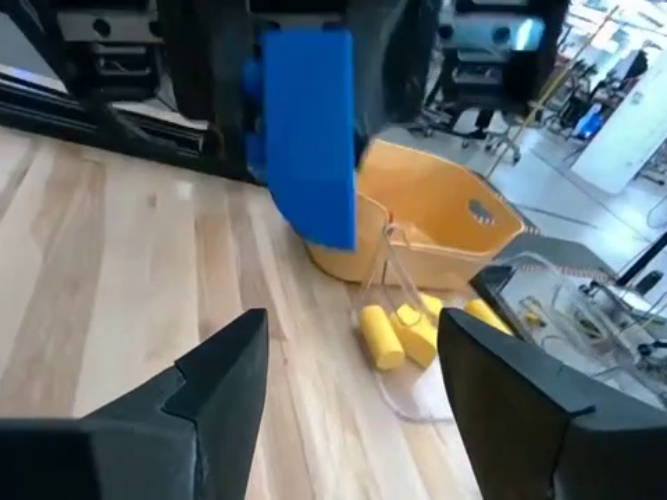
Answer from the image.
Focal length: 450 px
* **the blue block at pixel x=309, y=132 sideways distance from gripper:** left: 0.4 in
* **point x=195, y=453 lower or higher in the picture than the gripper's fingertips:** lower
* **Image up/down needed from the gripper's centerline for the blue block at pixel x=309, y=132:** up
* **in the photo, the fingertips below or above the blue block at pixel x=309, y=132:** below
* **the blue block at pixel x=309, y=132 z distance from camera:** 4.0 in
